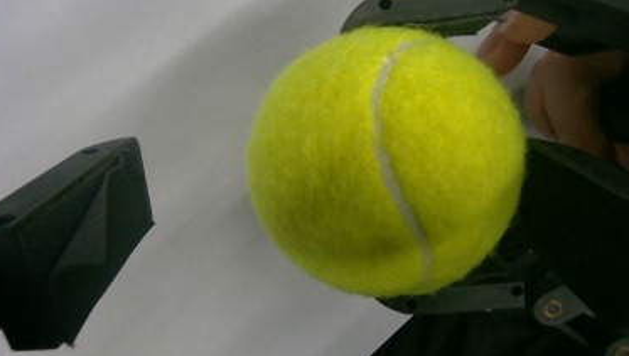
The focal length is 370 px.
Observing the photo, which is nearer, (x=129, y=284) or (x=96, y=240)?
(x=96, y=240)

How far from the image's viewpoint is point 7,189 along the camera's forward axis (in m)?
0.143

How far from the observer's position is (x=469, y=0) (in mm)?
91

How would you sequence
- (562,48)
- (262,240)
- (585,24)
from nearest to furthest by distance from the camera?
(585,24) → (562,48) → (262,240)

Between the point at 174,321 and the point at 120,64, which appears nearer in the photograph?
the point at 120,64

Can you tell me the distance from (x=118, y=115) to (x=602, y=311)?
16.4cm

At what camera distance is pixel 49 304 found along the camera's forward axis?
0.058 metres

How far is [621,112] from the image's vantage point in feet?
0.434

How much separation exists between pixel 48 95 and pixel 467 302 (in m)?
0.167

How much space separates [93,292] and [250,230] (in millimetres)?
104

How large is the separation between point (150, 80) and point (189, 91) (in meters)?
0.016

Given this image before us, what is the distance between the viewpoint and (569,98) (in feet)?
0.468

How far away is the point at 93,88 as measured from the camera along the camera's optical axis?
0.475 feet

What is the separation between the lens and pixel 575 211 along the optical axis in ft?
0.237

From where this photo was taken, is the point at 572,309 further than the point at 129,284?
No

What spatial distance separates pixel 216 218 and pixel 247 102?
0.054 meters

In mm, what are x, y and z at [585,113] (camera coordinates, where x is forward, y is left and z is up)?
(141, -105, 25)

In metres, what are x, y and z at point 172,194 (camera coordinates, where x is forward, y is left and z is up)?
(0.160, 0.062, -0.007)

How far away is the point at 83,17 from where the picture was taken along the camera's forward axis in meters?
0.140

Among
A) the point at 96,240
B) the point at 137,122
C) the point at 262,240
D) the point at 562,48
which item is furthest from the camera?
the point at 262,240

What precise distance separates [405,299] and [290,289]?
8.9cm

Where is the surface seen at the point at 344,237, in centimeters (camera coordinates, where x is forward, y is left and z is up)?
(7.4, -0.6, -1.2)

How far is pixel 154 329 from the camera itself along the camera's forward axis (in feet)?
0.552
